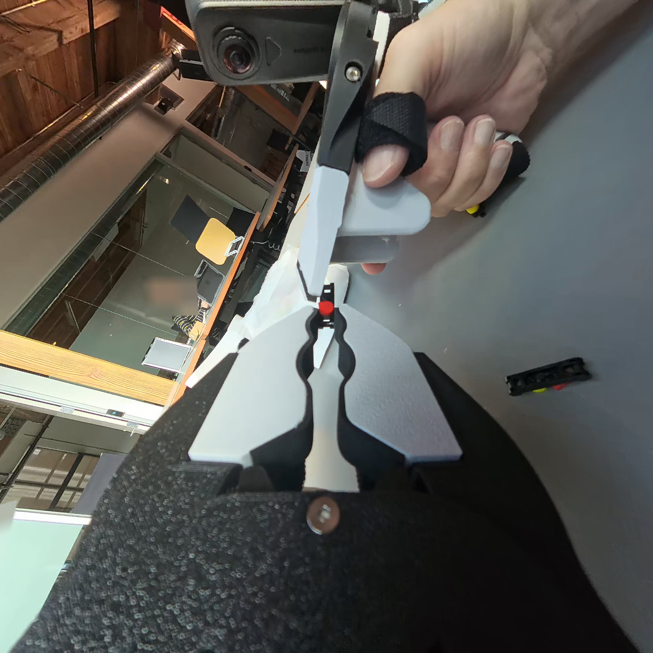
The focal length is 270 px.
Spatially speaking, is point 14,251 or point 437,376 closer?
point 437,376

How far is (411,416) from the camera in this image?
2.87 inches

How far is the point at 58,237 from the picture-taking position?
3360 mm

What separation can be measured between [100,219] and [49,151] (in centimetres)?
107.1

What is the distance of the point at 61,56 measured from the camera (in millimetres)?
3304

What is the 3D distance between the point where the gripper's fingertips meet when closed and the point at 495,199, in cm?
14.2

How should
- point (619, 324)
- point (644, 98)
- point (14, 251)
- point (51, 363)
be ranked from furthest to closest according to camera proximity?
point (14, 251) > point (51, 363) > point (644, 98) > point (619, 324)

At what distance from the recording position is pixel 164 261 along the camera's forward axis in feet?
13.164

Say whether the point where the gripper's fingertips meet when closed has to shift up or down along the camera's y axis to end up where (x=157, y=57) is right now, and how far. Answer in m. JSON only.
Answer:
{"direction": "up", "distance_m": 3.884}

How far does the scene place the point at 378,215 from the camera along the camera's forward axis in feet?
0.423

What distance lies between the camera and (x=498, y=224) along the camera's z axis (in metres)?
0.173

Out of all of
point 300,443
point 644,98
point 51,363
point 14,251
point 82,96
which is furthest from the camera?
point 82,96

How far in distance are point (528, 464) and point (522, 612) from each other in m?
0.030

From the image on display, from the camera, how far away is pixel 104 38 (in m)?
3.796

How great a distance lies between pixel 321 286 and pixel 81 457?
6.970 metres

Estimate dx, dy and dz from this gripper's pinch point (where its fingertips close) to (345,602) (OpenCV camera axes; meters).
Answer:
(0.003, 0.050, -0.104)

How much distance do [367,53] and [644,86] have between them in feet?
0.457

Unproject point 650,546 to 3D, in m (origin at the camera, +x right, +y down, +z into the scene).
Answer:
(0.093, 0.063, 0.079)

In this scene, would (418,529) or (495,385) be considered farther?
(495,385)

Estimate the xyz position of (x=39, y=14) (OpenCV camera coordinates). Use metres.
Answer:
(-2.927, -3.184, 2.798)

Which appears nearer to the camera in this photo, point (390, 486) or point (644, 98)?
point (390, 486)

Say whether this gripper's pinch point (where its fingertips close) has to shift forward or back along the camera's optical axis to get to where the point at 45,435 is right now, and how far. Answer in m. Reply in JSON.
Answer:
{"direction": "forward", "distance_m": 4.633}

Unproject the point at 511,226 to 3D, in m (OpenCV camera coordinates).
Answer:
(0.111, -0.060, 0.164)

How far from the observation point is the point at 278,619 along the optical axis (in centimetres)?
3.9

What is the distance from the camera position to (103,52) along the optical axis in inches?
153.51

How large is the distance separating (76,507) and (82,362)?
121.6cm

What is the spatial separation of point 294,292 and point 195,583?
0.842ft
